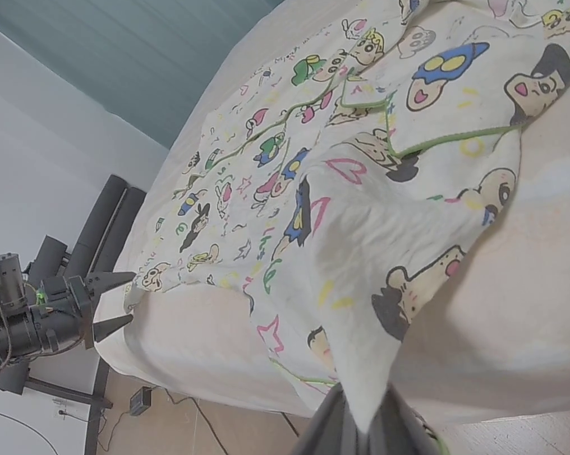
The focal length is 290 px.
Is the spot at pixel (155, 57) further away from the camera than the spot at pixel (304, 26)? Write 1 for yes and 0 for no.
1
Please report the distance between the lens and the spot at pixel (105, 190). (in mm)
about 2113mm
which of the spot at pixel (174, 320) and the spot at pixel (429, 267) does the camera see from farther away
the spot at pixel (174, 320)
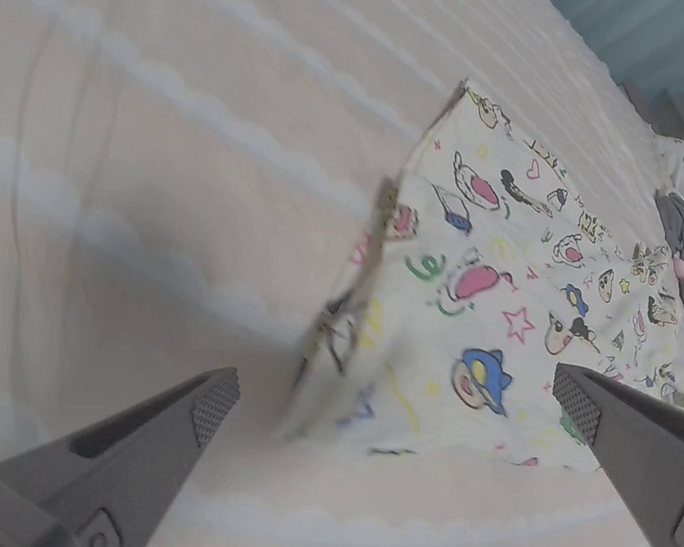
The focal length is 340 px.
Is the spot at pixel (627, 22) further away from the camera than the spot at pixel (343, 185)? Write 1 for yes and 0 for no.
1
Please report the distance between the lens and the spot at pixel (629, 354). (in mm)
about 306mm
which of the spot at pixel (513, 267) and the spot at pixel (177, 127) does the camera see from farther away
the spot at pixel (513, 267)
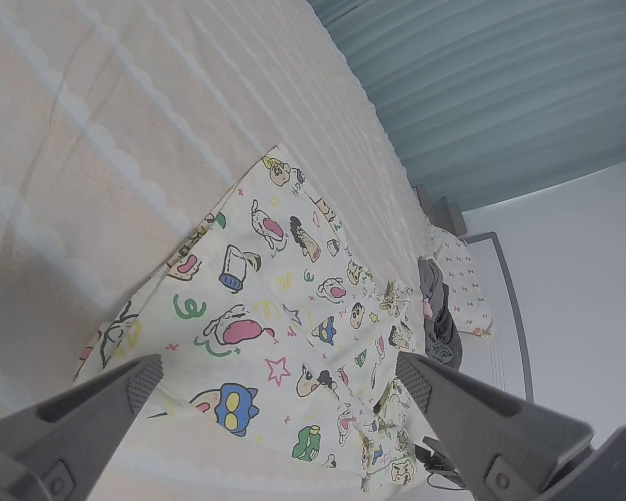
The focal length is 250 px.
Is the spot at pixel (162, 174) further away from the camera than the spot at pixel (318, 336)? Write 1 for yes and 0 for no.
0
Please report the distance between the lens and the spot at pixel (258, 53). (in mm)
about 342mm
which of the spot at pixel (401, 427) and the spot at pixel (325, 49) does the camera see from farther away
the spot at pixel (325, 49)
